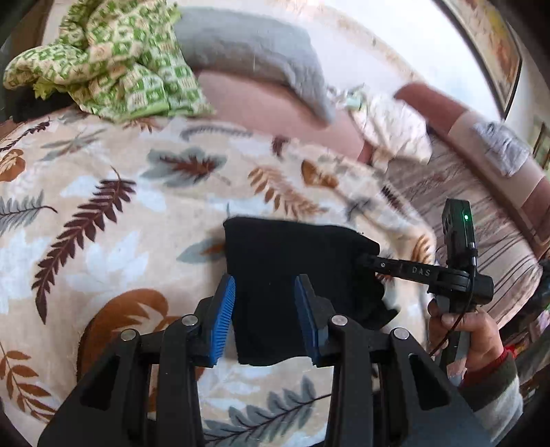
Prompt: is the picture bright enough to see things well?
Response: yes, it's bright and clear

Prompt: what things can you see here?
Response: there's a folded black garment, a leaf-print bedspread, pillows, a crumpled green patterned cloth, a white cloth and a hand holding a gripper.

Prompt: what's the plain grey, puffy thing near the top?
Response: a pillow

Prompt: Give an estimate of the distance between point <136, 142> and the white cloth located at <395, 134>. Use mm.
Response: 823 mm

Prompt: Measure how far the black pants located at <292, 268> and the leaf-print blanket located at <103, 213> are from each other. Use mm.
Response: 238 mm

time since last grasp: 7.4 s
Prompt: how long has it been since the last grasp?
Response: it's been 7.4 seconds since the last grasp.

